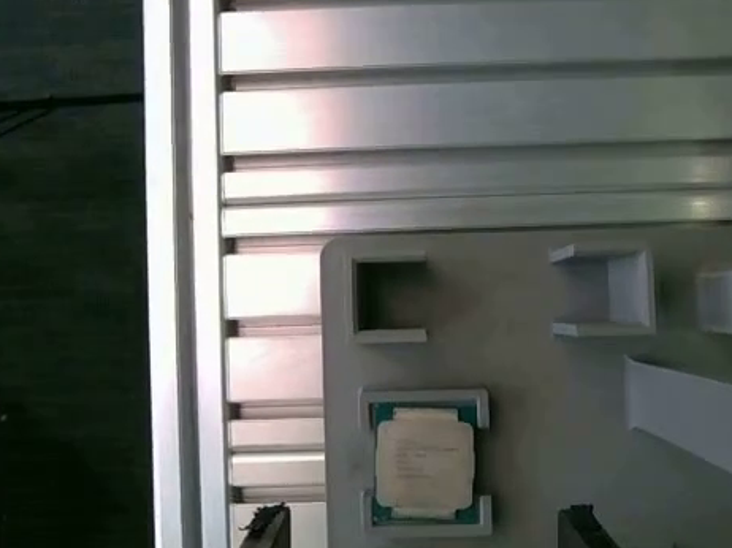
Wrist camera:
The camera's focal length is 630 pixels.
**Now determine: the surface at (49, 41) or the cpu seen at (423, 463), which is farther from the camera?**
the surface at (49, 41)

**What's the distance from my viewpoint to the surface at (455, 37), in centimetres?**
30.5 cm

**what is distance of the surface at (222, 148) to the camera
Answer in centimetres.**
31.0 cm

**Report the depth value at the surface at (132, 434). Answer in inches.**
45.1 in

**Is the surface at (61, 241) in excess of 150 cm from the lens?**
no

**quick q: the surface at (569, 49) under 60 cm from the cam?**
yes

